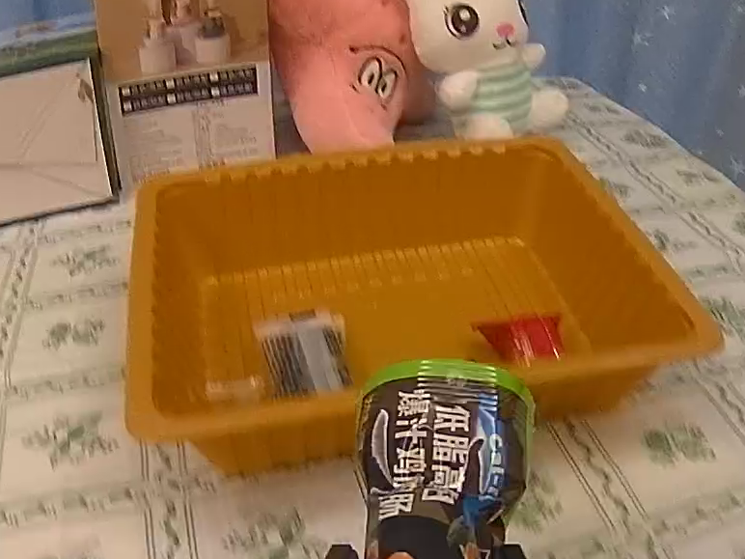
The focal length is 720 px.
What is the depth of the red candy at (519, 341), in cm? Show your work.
Real span ≈ 3.9 cm
Edges: (489, 345), (562, 336)
Span in pixels = sqrt((562 - 489)^2 + (345 - 336)^2) = 74 px
Distance from the camera = focal length * real span / span in pixels = 720 * 3.9 / 74 = 37.9 cm
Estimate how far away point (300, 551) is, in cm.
29.6
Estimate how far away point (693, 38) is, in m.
0.795
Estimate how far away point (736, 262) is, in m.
0.481
